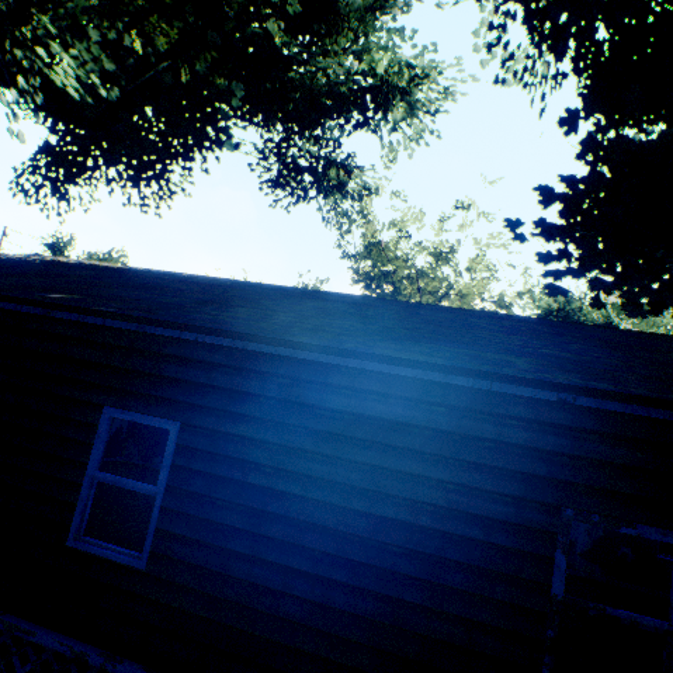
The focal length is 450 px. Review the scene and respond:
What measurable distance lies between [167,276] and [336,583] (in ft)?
25.2

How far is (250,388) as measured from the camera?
195 inches

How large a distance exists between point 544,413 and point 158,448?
48.1ft

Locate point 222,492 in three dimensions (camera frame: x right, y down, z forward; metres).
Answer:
(-1.22, 1.68, 4.77)

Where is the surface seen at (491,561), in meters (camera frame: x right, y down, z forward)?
(1.42, 2.07, 4.09)

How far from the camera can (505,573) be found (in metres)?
4.04

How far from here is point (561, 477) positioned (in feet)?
13.5

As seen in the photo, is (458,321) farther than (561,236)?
No

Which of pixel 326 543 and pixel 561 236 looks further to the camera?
pixel 561 236

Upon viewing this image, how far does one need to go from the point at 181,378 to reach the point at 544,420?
12.7 feet

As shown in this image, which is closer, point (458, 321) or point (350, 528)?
point (350, 528)

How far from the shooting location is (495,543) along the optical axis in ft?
13.5

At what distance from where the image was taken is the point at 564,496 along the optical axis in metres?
4.08

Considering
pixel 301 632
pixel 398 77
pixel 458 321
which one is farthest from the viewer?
pixel 398 77

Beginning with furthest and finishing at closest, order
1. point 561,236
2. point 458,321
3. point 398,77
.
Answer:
1. point 398,77
2. point 561,236
3. point 458,321

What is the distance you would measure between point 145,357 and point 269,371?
5.18 feet

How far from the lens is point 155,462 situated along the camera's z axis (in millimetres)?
15785

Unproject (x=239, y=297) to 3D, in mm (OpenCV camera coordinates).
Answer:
(-1462, -585, 6769)

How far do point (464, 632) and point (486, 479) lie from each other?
4.50 ft

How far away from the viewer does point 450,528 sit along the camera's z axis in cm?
422

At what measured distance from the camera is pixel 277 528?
4.57m

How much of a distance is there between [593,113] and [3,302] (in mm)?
9075

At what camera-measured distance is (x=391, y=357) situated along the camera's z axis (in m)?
3.37
